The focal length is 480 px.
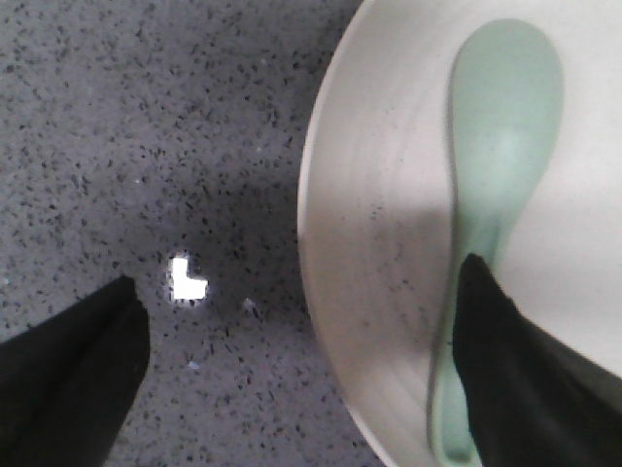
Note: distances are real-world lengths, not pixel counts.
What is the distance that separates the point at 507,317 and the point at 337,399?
0.339 ft

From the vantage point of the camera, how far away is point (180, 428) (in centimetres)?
17.6

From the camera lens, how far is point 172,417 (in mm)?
176

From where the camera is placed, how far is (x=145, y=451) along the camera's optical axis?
0.580 ft

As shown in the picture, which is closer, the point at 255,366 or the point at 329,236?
the point at 329,236

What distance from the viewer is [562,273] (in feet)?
0.554

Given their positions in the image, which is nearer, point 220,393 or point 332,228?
point 332,228

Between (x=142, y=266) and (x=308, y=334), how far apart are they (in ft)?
0.214

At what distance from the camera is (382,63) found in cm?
15.1

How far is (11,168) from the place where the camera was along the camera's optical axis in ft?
0.567

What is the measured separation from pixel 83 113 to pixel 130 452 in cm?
12.5

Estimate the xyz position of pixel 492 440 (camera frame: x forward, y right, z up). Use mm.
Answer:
(90, 34, -43)

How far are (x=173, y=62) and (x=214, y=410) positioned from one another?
0.414 feet

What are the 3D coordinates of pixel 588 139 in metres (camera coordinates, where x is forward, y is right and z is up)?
(0.165, 0.095, 0.025)

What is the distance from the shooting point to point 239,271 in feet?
0.567

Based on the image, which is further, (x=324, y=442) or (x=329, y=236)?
(x=324, y=442)

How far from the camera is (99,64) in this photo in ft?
0.560

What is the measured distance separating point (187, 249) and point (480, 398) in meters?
0.113

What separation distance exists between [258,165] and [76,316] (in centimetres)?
9.9

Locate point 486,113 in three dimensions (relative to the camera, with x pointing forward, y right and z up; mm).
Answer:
(156, 57, 32)

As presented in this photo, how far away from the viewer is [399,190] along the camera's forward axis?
167 mm
